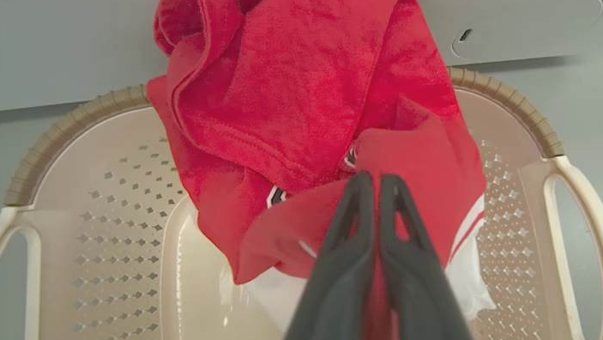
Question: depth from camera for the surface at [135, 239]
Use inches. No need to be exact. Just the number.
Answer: 12

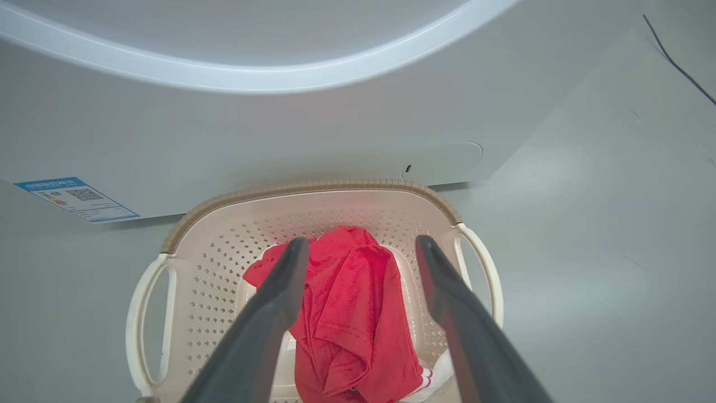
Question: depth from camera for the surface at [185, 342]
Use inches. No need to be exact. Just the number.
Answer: 9

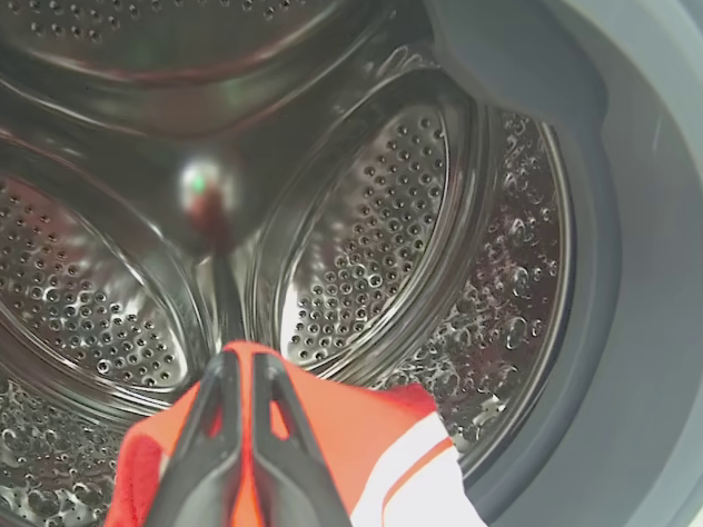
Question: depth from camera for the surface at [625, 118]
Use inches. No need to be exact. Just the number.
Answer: 6

